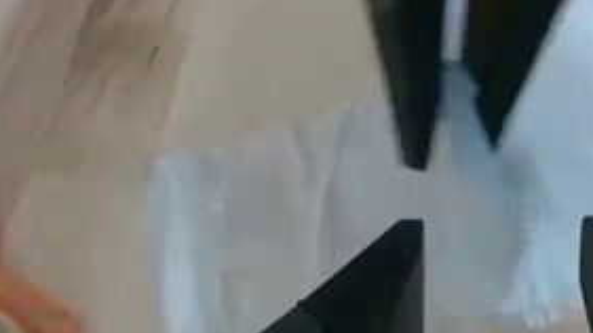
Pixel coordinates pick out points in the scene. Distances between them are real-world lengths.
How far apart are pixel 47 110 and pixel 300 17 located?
10.4cm

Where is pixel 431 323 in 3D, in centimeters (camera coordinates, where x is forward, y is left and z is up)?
(24.2, -4.8, -5.6)

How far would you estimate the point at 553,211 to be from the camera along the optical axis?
0.250 metres

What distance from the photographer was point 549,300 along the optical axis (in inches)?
9.42

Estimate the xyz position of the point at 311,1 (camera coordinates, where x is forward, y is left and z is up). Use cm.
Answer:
(29.4, -0.7, 7.1)

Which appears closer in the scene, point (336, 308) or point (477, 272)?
point (336, 308)

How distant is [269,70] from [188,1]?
4.8 centimetres

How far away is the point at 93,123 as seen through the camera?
28.0 centimetres

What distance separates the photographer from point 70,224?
0.266m

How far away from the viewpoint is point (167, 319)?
0.251 meters

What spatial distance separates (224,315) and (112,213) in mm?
56

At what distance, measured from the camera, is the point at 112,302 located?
0.836ft

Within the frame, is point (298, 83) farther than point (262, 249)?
Yes

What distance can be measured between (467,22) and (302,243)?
0.408ft

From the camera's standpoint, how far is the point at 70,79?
0.947ft

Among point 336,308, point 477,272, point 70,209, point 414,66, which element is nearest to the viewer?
point 336,308

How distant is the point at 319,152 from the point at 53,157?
9.8cm

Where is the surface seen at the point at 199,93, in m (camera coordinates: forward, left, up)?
(0.282, 0.037, 0.029)

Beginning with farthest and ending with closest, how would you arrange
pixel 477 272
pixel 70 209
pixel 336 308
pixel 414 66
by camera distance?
pixel 70 209 > pixel 477 272 > pixel 414 66 > pixel 336 308

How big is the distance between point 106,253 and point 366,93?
0.112 meters

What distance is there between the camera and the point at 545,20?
133 mm

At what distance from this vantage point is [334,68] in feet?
0.923
